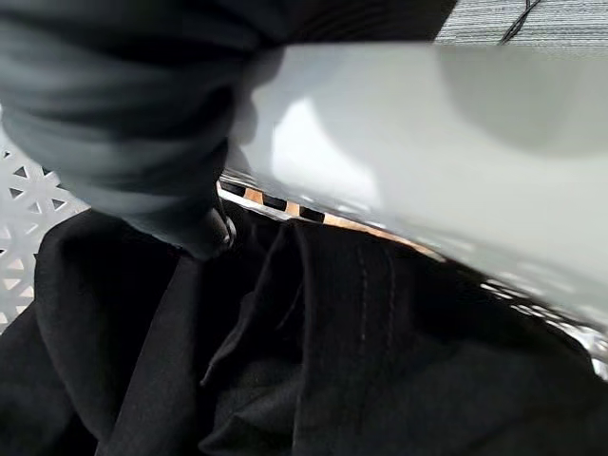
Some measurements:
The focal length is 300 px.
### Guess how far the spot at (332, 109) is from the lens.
Around 60 millimetres

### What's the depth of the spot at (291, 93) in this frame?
Around 64 millimetres

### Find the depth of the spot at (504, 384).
Around 78 millimetres

